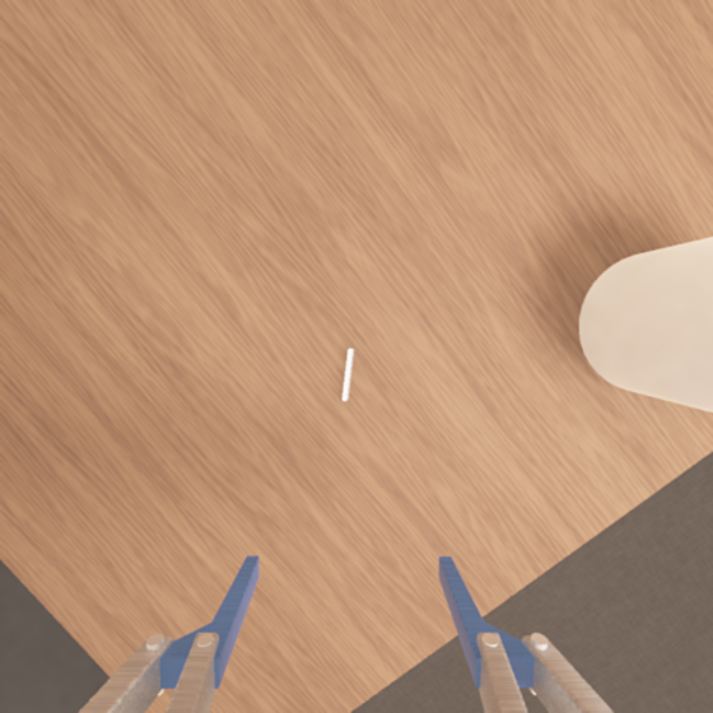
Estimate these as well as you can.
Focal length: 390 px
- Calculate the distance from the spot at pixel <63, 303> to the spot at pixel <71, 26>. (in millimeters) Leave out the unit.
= 169
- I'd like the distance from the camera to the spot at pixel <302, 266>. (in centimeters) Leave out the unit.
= 25.0
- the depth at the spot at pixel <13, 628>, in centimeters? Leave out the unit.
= 45.1
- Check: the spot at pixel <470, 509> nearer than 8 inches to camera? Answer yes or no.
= no
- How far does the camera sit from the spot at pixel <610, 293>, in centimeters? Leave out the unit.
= 22.7
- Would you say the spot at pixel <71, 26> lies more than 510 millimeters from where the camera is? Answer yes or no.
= no
